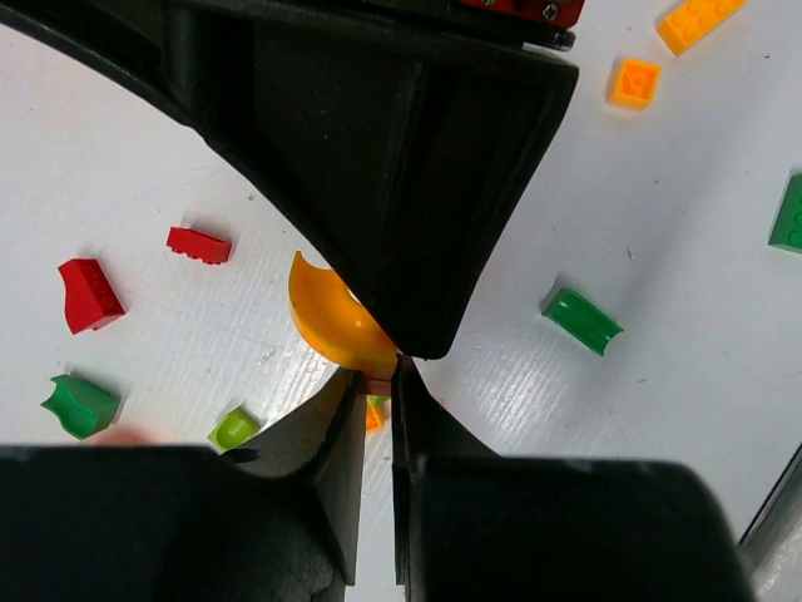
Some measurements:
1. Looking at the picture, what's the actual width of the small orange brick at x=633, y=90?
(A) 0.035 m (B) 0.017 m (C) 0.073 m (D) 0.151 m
B
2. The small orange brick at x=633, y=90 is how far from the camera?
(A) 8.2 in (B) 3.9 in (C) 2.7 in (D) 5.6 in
A
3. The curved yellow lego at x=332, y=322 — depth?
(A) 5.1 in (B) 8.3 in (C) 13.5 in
A
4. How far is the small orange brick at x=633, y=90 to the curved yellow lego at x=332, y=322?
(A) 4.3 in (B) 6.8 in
B
